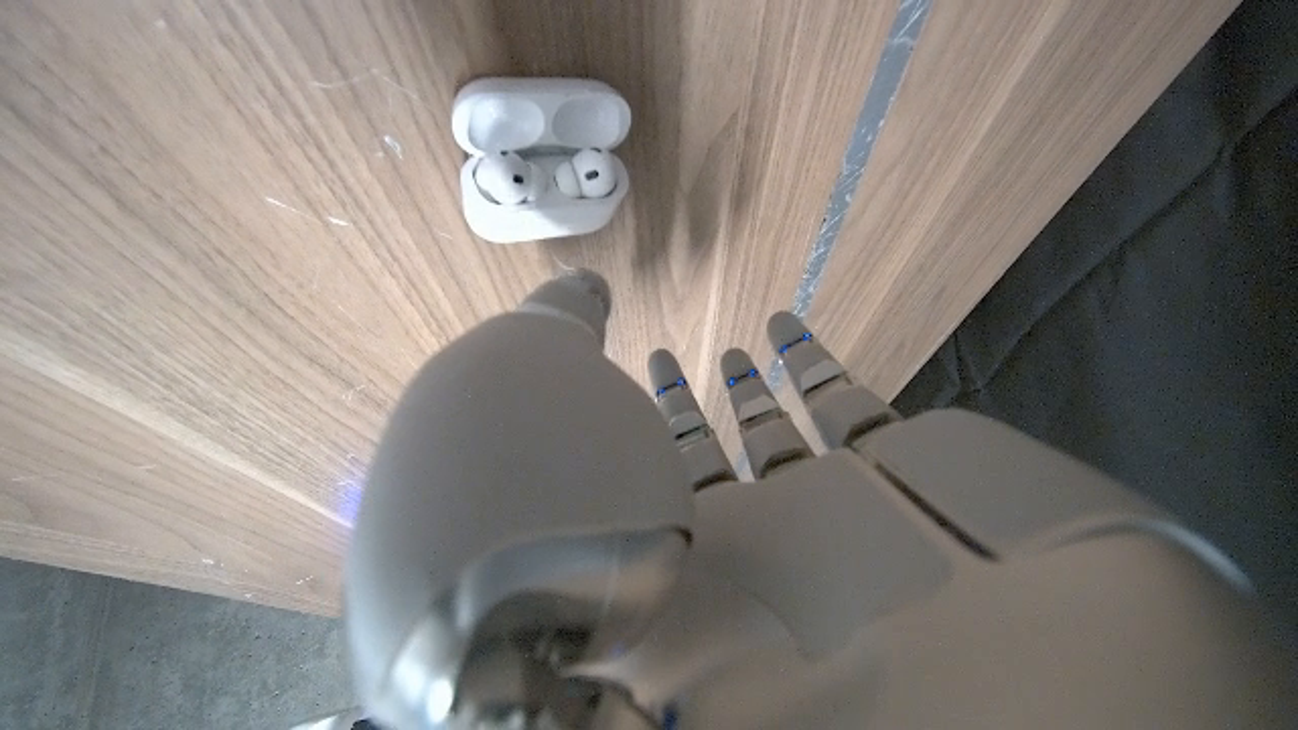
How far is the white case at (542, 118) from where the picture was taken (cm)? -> around 14 centimetres
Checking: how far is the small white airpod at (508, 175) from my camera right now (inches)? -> around 6 inches
